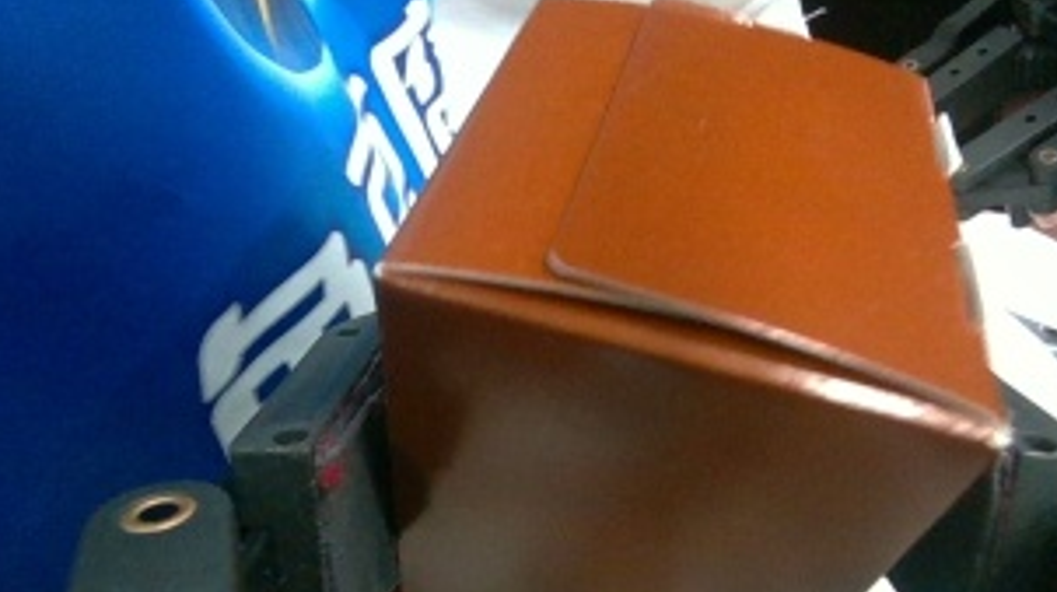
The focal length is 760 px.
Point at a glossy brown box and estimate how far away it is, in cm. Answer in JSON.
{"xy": [694, 397], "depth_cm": 6.3}
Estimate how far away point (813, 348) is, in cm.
6.0
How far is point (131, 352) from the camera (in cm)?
8.6
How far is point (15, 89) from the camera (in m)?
0.069
